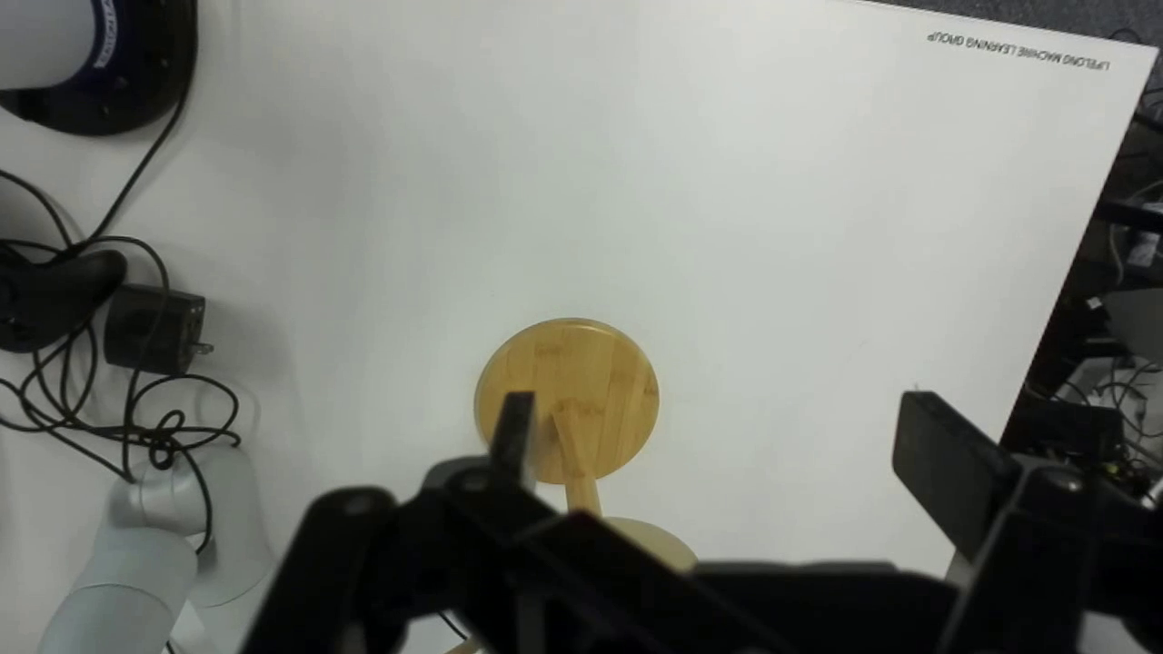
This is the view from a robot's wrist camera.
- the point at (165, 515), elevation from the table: 7.7 centimetres
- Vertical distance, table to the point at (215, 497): 5.6 centimetres
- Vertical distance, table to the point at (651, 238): 0.0 centimetres
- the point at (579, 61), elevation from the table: 0.0 centimetres
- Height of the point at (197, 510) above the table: 6.8 centimetres
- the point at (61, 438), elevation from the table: 2.2 centimetres
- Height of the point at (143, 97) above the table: 1.9 centimetres
